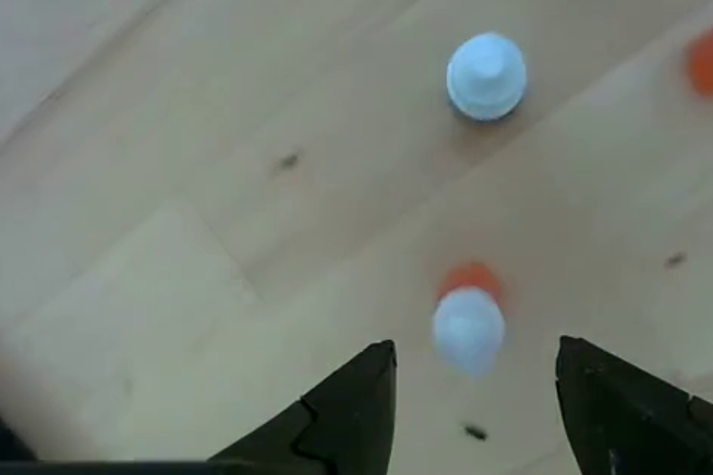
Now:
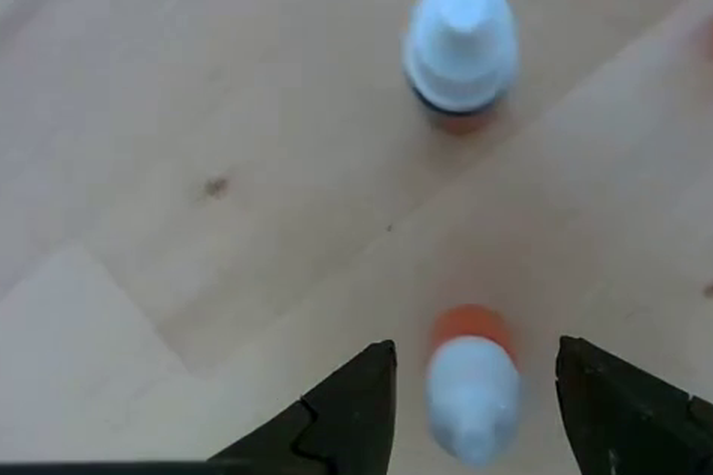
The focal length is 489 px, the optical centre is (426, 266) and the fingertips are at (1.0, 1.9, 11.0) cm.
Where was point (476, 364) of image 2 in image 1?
[476, 303]
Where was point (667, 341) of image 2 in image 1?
[630, 302]
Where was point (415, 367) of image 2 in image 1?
[431, 308]
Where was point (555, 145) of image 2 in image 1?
[556, 142]
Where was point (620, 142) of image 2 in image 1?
[607, 142]
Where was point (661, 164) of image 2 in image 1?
[638, 162]
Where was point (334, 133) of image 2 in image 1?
[384, 125]
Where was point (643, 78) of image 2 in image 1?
[627, 94]
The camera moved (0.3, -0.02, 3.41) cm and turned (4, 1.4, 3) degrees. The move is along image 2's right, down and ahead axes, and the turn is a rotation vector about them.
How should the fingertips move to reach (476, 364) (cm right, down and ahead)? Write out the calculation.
Match in image 1: (476, 303)
Lens distortion: small
Without the rotation = (476, 303) rotated by (-4, -1.4, -3) degrees = (467, 335)
Parallax in y = 335 - 364 = -29 px
Pixels from centre = 335 - 266 = 69 px
Depth = (focal length * move down - pixels from centre * move ahead) / parallax = (489 * (-0.02) - 69 * 3.41) / (-29) = (-9.78 - 235.29) / (-29) = -245.07 / (-29) = 8.5 cm
Right of the camera = (x - centre x) * depth / focal length = (476 - 426) * 8.5 / 489 = 0.9 cm
Down from the camera = (y - centre y) * depth / focal length = (364 - 266) * 8.5 / 489 = 1.7 cm
From the fingertips = (right, down, depth) - fingertips = (0.9, 1.7, 8.5) - (1.0, 1.9, 11.0) = (-0.1, -0.2, -2.5) cm
Is that point where the fingertips would close? maybe
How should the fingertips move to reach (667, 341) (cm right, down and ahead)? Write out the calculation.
Match in image 1: (630, 302)
Lens distortion: small
Without the rotation = (630, 302) rotated by (-4, -1.4, -3) degrees = (620, 326)
Parallax in x = 620 - 667 = -47 px
Pixels from centre = 620 - 426 = 194 px
Depth = (focal length * move right - pixels from centre * move ahead) / parallax = (489 * 0.3 - 194 * 3.41) / (-47) = (146.7 - 661.54) / (-47) = -514.84 / (-47) = 11.0 cm
Right of the camera = (x - centre x) * depth / focal length = (667 - 426) * 11.0 / 489 = 5.4 cm
Down from the camera = (y - centre y) * depth / focal length = (341 - 266) * 11.0 / 489 = 1.7 cm
From the fingertips = (right, down, depth) - fingertips = (5.4, 1.7, 11.0) - (1.0, 1.9, 11.0) = (4.4, -0.2, 0.0) cm
Is that point where the fingertips would close? maybe
